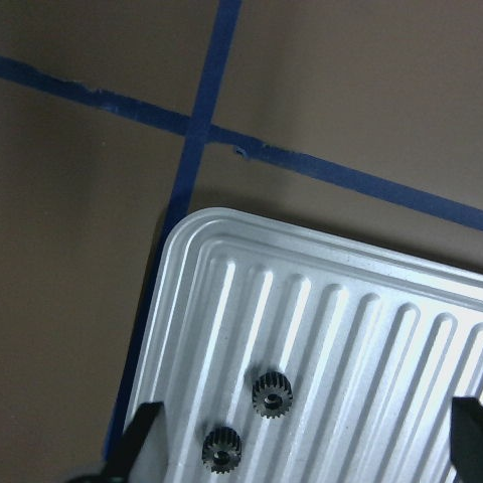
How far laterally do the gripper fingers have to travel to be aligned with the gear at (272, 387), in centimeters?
1.1 centimeters to the left to line up with the gear at (272, 387).
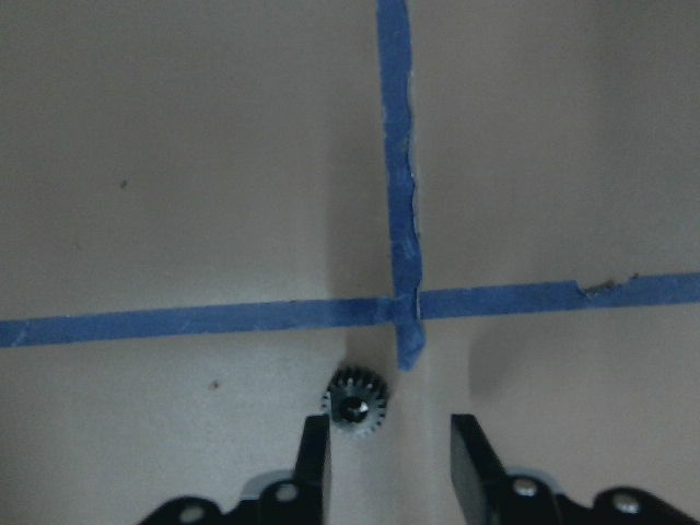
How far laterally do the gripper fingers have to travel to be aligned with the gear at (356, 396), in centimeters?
1.1 centimeters to the left to line up with the gear at (356, 396).
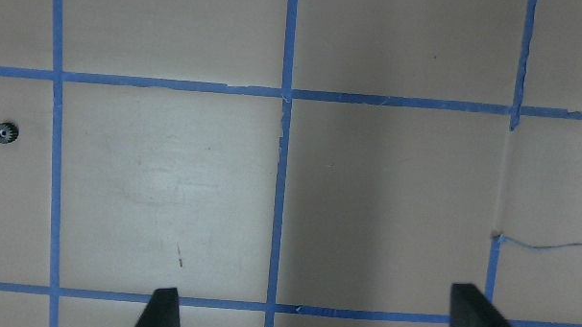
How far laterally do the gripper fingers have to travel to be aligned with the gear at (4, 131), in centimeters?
30.2 centimeters to the left to line up with the gear at (4, 131).
